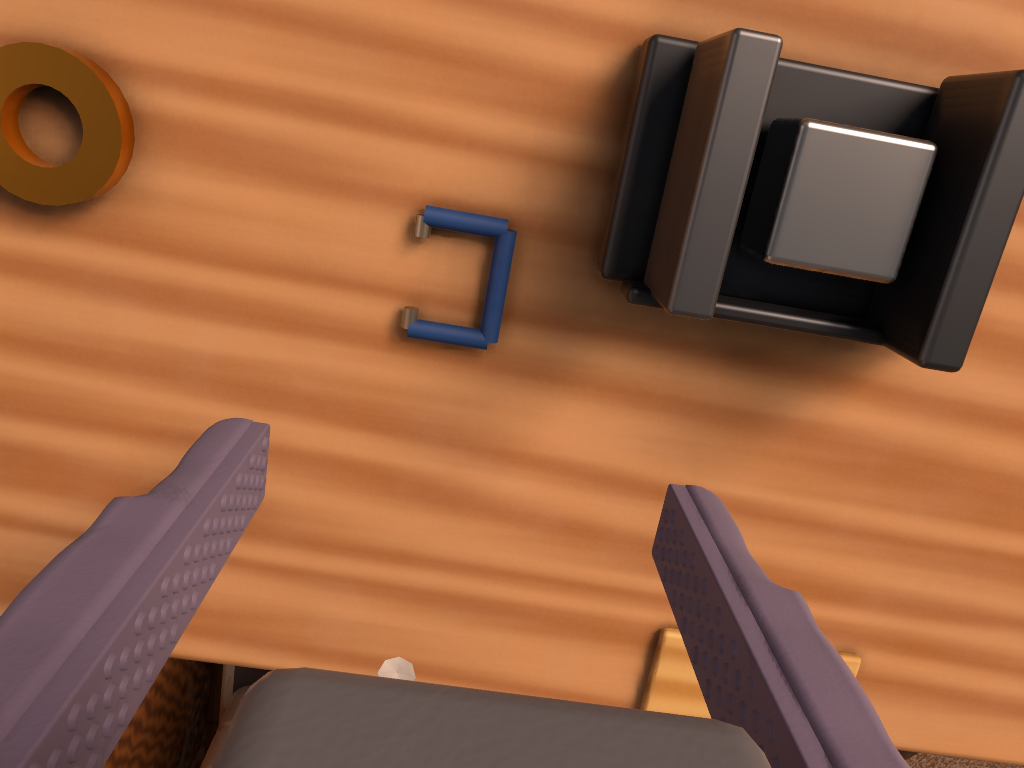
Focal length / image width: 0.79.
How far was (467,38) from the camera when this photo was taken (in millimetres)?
369

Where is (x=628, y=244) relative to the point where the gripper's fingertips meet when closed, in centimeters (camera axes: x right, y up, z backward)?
(6.4, 8.7, -21.1)

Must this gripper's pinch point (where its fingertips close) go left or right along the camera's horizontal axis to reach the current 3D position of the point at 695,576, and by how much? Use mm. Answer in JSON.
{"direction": "right", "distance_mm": 41}

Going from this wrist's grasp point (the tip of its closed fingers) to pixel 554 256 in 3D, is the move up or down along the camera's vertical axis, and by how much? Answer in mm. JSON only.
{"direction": "up", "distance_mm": 85}

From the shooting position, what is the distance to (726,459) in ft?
1.44

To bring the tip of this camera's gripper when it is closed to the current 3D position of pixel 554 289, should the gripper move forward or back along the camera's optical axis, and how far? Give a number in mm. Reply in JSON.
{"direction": "forward", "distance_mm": 239}

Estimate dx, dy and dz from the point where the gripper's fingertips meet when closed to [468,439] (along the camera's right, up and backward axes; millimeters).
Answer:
(-14, -8, -263)

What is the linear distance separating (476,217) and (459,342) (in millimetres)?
62

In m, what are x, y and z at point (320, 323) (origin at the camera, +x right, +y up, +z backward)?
(-0.097, 0.031, -0.409)

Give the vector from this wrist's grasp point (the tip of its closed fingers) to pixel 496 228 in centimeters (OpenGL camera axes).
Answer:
(0.2, 9.6, -21.9)

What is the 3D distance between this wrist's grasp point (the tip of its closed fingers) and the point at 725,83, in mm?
210

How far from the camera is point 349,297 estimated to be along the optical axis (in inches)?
15.94

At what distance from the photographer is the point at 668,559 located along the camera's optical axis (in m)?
0.16

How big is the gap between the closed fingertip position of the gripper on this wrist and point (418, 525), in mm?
287

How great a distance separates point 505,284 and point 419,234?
0.157ft

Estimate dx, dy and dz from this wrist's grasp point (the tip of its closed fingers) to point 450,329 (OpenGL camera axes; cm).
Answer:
(-2.1, 4.9, -23.6)

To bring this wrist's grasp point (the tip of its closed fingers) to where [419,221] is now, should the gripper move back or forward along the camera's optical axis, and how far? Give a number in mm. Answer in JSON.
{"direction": "forward", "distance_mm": 219}

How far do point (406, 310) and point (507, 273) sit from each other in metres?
0.05

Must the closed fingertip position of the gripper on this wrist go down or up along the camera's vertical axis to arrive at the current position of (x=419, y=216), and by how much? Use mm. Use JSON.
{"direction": "up", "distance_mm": 101}

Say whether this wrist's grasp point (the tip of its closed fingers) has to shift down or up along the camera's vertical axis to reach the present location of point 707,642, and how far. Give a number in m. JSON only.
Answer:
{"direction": "down", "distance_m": 0.019}
